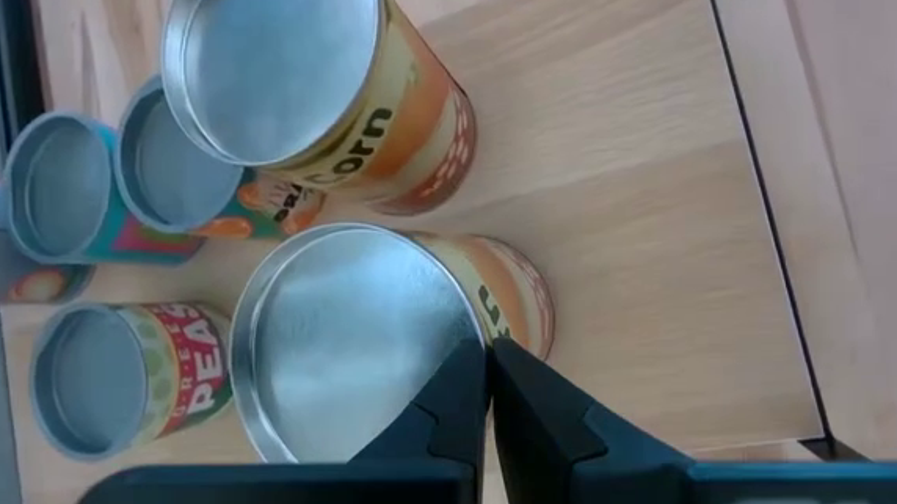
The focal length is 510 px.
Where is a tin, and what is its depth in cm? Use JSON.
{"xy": [129, 372], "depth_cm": 20.2}
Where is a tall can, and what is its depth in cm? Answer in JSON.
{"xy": [314, 93], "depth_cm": 12.7}
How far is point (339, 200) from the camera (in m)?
0.234
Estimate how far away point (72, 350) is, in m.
0.213
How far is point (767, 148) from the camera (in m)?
0.222
